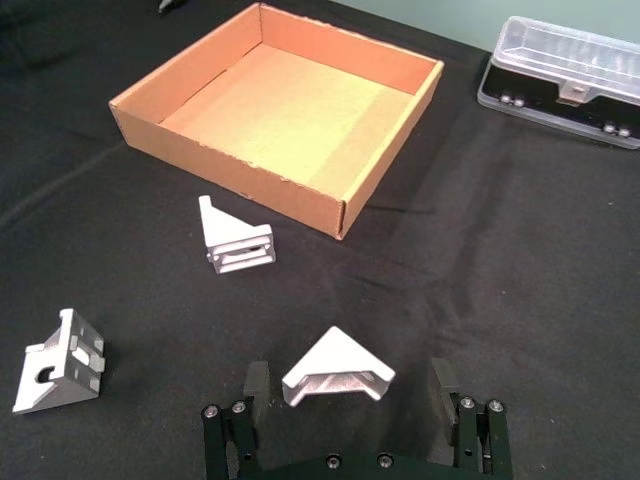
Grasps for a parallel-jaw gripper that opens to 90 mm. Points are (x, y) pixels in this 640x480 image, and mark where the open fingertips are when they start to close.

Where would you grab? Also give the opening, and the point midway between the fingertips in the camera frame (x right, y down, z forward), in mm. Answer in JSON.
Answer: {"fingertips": [[252, 382], [410, 371]], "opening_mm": 88, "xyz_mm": [8, 75, 216]}

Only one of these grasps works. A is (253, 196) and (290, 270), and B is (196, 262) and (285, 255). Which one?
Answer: B

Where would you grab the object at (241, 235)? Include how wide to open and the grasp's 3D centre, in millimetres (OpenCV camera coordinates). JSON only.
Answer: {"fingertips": [[223, 204], [251, 282]], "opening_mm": 69, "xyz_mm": [-56, 0, 266]}

